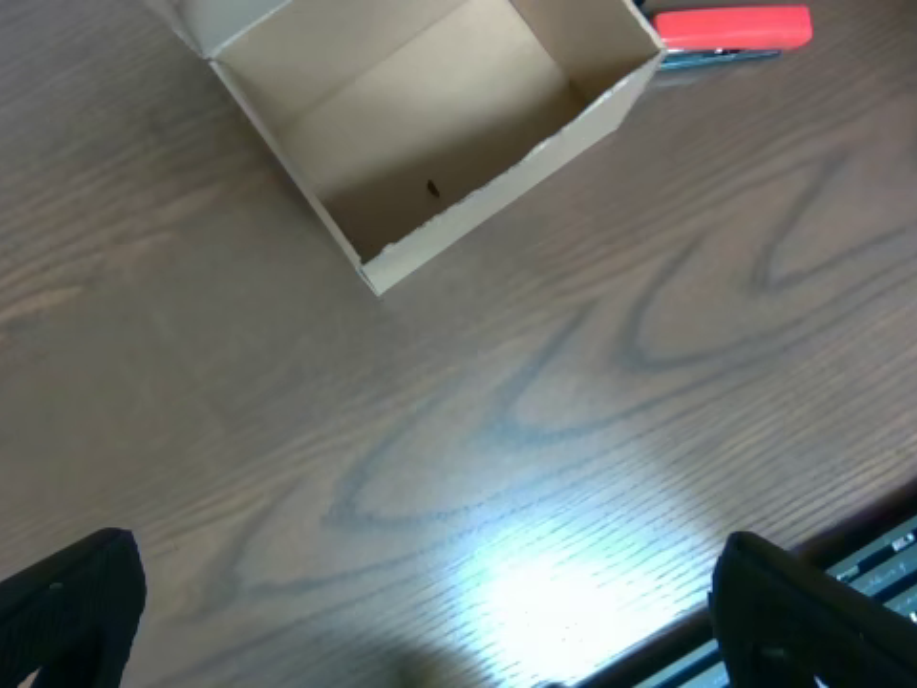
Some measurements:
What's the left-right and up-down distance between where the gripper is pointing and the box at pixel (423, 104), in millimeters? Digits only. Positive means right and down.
(+2, -35)
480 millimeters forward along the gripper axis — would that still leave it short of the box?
Nope
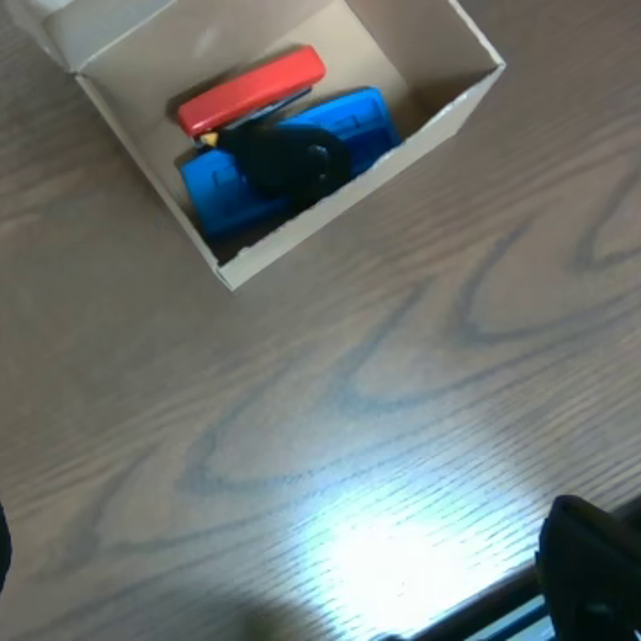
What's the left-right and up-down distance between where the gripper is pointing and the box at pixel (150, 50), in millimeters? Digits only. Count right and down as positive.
(-69, -66)
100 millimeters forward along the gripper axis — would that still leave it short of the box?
Yep
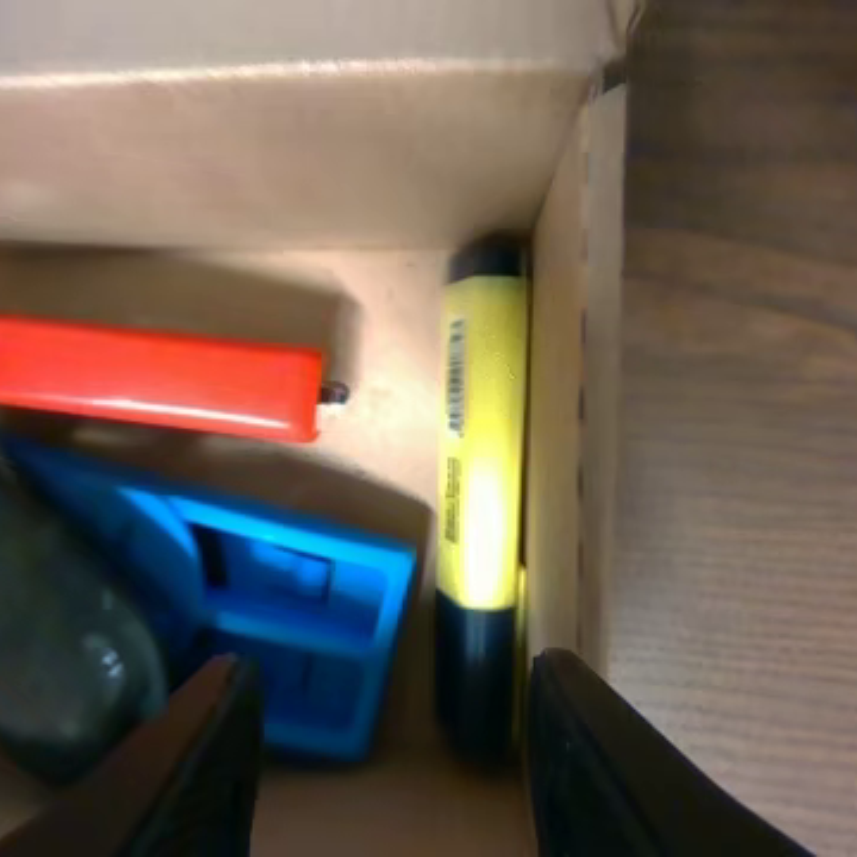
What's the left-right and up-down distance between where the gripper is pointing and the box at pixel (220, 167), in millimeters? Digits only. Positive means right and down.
(-32, -55)
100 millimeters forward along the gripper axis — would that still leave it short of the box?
Nope
